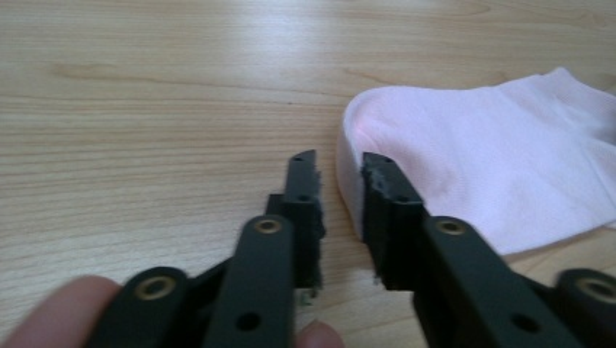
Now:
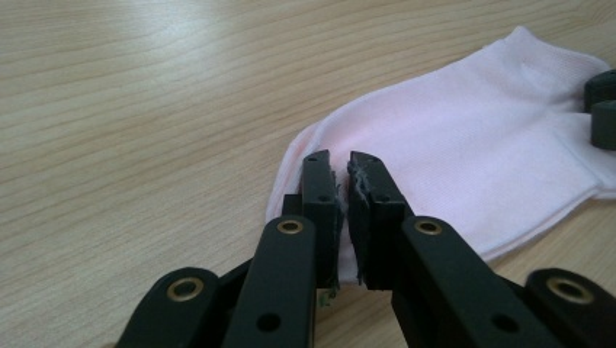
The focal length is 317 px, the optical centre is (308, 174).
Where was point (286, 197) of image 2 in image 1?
on the gripper
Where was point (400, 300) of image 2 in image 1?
on the gripper
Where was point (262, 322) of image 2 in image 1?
on the gripper
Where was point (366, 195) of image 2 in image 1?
on the gripper
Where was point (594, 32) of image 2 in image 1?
out of view
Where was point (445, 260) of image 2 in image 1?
on the gripper
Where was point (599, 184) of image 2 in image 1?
out of view
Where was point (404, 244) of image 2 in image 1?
on the gripper
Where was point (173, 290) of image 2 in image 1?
on the gripper
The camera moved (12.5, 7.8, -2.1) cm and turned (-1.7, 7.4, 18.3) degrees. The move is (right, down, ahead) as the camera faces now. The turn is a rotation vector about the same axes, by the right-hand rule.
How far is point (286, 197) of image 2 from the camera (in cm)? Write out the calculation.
Same point in image 1: it moves with the camera, so can't triangulate
Estimated depth ≈ 8.9 cm
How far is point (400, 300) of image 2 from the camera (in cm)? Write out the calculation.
Same point in image 1: it moves with the camera, so can't triangulate
Estimated depth ≈ 7.3 cm
